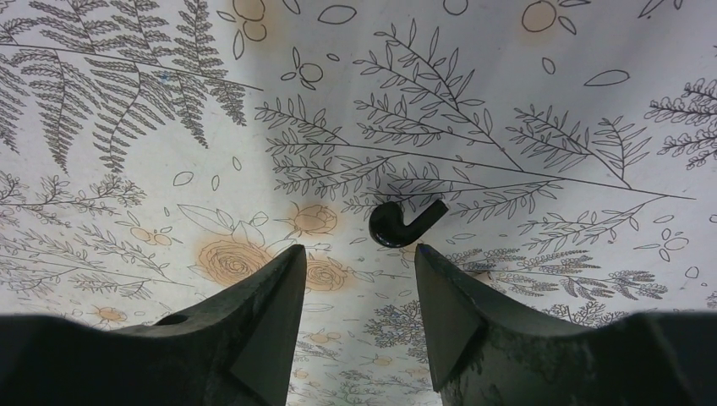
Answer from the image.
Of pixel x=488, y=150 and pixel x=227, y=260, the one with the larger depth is pixel x=227, y=260.
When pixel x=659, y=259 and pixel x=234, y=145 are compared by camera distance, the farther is pixel x=659, y=259.
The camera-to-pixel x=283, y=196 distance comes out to 0.15 meters.
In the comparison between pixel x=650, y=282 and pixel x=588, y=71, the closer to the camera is pixel x=588, y=71.
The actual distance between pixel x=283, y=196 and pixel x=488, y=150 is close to 0.08 meters.
